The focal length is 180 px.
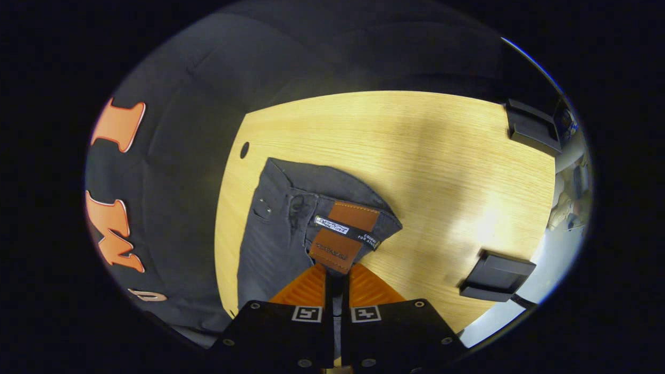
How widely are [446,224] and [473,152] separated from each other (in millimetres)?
95

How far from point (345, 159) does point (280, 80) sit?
0.540m

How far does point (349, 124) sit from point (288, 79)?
49.1 centimetres

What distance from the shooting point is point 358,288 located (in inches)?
3.45

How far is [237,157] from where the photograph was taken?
0.483 m

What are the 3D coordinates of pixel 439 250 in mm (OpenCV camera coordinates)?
(114, 76, 143)

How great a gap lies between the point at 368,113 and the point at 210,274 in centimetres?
94.8

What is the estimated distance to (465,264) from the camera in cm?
12.1

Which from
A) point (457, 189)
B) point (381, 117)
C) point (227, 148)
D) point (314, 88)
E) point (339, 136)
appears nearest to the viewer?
point (457, 189)

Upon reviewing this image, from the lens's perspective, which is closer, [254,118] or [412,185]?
[412,185]

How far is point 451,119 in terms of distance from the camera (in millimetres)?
156

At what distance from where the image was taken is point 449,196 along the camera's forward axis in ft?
0.491

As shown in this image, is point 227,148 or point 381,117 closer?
point 381,117

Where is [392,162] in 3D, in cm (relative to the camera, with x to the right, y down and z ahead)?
(7.4, -3.4, 19.7)

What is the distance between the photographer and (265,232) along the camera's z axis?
298mm

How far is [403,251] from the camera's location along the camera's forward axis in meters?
0.167

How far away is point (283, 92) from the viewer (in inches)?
21.96

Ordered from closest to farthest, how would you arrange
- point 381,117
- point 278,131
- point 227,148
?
point 381,117, point 278,131, point 227,148

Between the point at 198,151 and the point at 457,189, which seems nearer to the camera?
the point at 457,189

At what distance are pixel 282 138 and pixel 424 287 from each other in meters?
0.389

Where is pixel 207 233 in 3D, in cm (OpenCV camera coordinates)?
(-51.2, 21.1, 53.3)

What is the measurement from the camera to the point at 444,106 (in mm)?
162

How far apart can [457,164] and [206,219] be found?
752 millimetres
